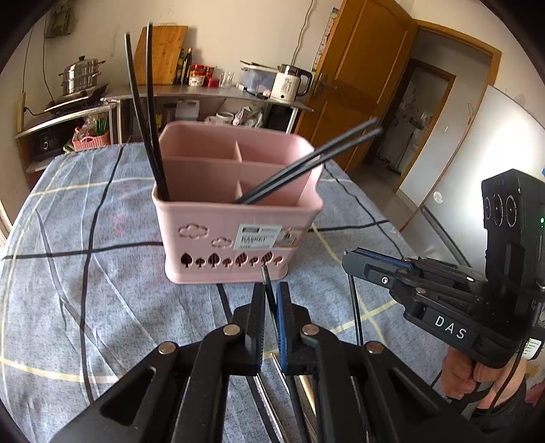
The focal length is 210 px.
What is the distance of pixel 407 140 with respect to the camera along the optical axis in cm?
300.8

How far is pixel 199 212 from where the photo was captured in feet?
0.49

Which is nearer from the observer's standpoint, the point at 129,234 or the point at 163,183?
the point at 163,183

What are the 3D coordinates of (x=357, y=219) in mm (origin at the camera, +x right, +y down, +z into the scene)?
(174, -30, 391)

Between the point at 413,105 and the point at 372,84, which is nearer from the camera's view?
the point at 372,84

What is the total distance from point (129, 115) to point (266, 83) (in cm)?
89.2

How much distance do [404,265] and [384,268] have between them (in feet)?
0.06

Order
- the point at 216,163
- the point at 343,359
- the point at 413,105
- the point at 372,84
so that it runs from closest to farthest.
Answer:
the point at 343,359 < the point at 216,163 < the point at 372,84 < the point at 413,105

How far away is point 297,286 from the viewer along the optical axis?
248mm

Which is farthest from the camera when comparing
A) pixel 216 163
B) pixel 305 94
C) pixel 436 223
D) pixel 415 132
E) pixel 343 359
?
pixel 415 132

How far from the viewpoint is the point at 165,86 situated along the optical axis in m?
0.92

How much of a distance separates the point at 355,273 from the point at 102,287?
250mm

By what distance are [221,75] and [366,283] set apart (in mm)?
1400

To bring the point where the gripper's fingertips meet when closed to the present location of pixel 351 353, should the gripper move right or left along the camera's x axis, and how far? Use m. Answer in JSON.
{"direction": "right", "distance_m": 0.032}

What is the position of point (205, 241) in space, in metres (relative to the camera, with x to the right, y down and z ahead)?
(-0.056, 0.006, 0.177)

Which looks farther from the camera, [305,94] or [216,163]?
[305,94]

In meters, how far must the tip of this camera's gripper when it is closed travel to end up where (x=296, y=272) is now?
0.14

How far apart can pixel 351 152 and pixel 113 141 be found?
1.78 metres

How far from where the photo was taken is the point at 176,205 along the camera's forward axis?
141 millimetres

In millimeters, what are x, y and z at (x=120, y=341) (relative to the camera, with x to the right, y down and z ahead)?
(-142, 102, 142)

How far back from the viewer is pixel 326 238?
0.32m

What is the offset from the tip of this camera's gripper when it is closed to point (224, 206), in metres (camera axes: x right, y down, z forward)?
(-0.032, -0.055, 0.021)

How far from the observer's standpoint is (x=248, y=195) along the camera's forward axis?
6.20 inches

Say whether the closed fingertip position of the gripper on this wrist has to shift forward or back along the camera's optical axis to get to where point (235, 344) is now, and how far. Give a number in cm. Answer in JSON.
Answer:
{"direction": "back", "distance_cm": 5.6}

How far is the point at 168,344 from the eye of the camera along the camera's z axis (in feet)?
0.22

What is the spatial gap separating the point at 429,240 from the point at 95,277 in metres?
1.17

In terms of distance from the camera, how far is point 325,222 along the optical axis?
352 mm
